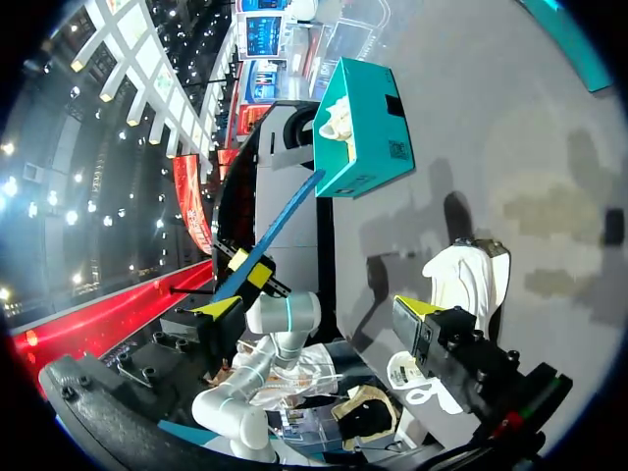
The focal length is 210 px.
Input: Which is nearer in depth, the spot at pixel column 462, row 322 or the spot at pixel column 191, row 248? Format: JSON
Output: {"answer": "spot at pixel column 462, row 322"}
Input: Work out how far the spot at pixel column 383, row 70 is from the camera's viewpoint. Measure in feet. Format: JSON
Output: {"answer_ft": 1.3}
Input: Between the spot at pixel column 326, row 259 and the spot at pixel column 210, row 169, which is nearer the lens? Format: JSON
Output: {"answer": "spot at pixel column 326, row 259"}
Input: Estimate the camera's range to the spot at pixel column 322, row 227. Measure in feet. Format: JSON
Output: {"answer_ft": 9.2}
Input: Tell me the distance from the viewpoint to the spot at pixel column 215, row 208. Measure in feet. Format: JSON
Output: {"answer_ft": 8.1}
Input: Distance of the spot at pixel column 191, row 248 relative to the spot at pixel column 383, row 70? Measure in feet. Format: JSON
Output: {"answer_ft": 23.8}
